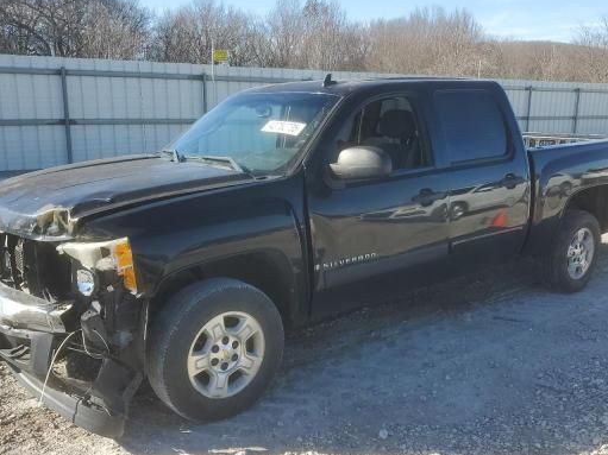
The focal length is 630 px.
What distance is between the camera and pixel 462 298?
5.74m

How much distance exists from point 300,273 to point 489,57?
4237 cm

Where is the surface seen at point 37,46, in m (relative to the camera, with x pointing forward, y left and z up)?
(38.73, 16.61, 11.27)

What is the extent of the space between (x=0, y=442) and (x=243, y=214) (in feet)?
5.82

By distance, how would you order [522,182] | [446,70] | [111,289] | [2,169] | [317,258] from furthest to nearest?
[446,70]
[2,169]
[522,182]
[317,258]
[111,289]

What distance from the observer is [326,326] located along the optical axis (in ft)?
16.6

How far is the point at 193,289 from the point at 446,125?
2.42 meters

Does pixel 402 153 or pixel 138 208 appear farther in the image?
pixel 402 153

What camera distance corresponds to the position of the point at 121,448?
327 cm

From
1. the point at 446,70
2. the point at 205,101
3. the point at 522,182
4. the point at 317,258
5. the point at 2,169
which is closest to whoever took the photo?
the point at 317,258

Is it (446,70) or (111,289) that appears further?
(446,70)

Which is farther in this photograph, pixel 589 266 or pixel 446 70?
pixel 446 70

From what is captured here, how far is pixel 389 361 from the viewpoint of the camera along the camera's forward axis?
438cm

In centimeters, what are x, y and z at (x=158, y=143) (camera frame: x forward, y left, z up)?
(1508, 351, 204)

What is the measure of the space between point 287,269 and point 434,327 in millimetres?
1809

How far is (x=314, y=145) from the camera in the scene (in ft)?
12.9

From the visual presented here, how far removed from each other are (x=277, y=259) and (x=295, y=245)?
140mm

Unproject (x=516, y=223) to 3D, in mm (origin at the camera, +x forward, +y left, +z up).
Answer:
(5226, -1752, 29)

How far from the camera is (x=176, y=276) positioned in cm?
342

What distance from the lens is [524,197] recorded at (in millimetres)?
5247

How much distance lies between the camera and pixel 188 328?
324cm

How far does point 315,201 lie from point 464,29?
46219 mm

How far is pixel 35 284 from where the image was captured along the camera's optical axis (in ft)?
10.8
